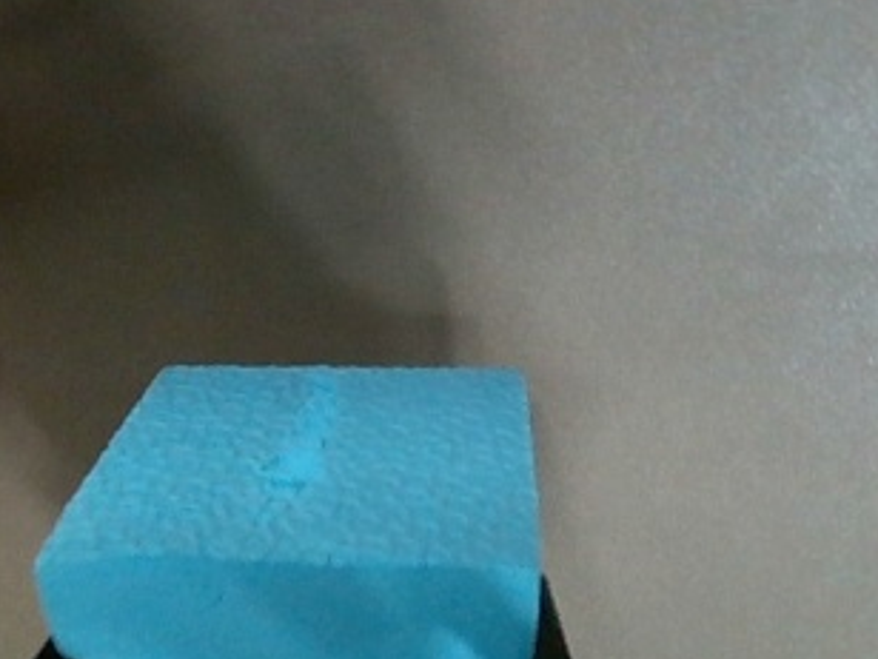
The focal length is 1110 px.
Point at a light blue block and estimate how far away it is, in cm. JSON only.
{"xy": [289, 574], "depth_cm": 12.3}
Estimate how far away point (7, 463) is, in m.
0.216
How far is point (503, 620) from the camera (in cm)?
12.3
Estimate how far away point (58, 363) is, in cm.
21.1
